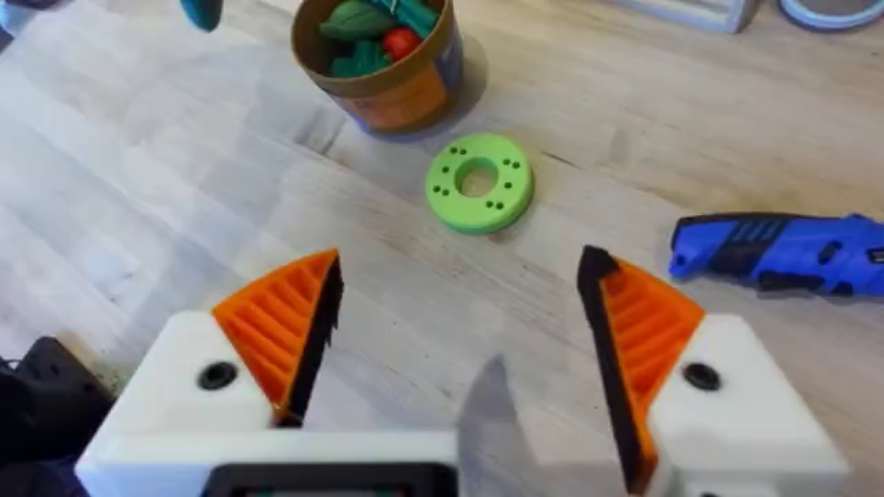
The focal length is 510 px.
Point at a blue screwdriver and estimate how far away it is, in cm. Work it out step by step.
Pixel: (781, 251)
Edges: (775, 290), (778, 213)
Apparent size = sqrt((778 - 775)**2 + (290 - 213)**2) = 77 px
Actual size ~ 5.0 cm
Distance from the camera = focal length * actual size / apparent size = 510 * 5.0 / 77 = 33.1 cm
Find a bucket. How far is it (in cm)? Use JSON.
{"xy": [401, 84], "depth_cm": 39.9}
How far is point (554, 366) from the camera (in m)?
0.365
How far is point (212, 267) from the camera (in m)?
0.480
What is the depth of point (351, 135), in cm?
49.3
